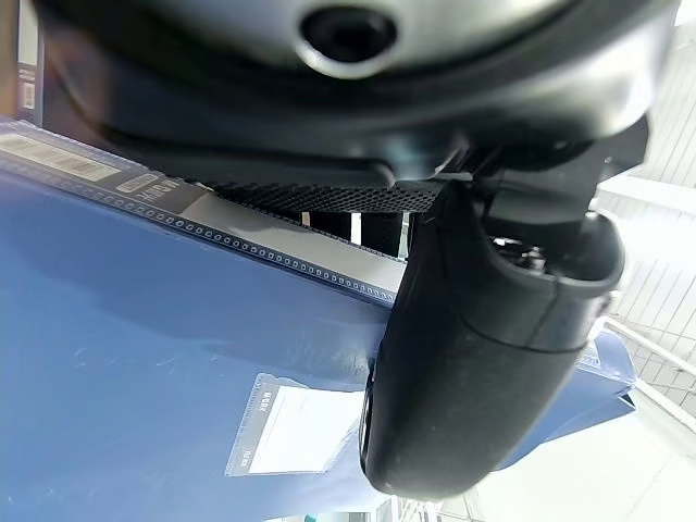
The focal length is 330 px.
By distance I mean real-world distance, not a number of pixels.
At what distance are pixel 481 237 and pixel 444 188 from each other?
1.6cm

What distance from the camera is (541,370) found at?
6.8 cm

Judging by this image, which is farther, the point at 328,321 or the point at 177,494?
the point at 177,494

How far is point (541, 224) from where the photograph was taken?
0.208 feet

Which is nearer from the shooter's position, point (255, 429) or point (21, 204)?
point (21, 204)

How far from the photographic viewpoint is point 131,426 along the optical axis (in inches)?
4.82

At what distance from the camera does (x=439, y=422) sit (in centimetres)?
8.2

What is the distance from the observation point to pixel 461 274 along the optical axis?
64 millimetres

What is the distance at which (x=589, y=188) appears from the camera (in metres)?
0.061

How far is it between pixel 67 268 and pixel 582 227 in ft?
0.418

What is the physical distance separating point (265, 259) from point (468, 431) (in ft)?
0.225

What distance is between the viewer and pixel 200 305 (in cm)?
10.1

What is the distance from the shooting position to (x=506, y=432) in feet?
0.266

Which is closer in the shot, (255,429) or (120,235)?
(120,235)

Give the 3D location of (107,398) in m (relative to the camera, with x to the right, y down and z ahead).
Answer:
(-0.089, 0.043, 0.116)

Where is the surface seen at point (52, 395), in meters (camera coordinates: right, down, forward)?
(-0.106, 0.041, 0.113)

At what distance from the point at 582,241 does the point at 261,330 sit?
89 millimetres

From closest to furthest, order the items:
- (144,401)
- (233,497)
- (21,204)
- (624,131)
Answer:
(624,131)
(21,204)
(144,401)
(233,497)

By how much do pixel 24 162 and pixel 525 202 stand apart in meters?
0.116

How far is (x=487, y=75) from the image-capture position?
48 millimetres

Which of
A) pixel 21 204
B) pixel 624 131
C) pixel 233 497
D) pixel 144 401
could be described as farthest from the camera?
pixel 233 497

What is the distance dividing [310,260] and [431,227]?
42 mm

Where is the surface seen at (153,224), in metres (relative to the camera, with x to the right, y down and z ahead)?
(-0.054, -0.013, 0.086)
